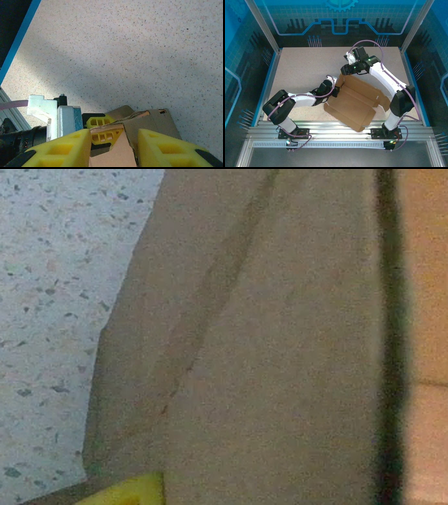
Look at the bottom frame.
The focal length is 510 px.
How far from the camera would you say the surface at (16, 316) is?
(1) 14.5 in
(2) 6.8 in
(2) 6.8 in
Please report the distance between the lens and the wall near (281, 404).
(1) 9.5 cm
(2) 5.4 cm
(2) 5.4 cm
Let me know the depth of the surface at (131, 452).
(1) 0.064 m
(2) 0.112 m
(2) 0.112 m
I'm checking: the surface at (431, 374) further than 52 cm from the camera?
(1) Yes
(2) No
(2) No
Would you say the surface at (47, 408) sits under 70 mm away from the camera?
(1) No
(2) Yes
(1) No
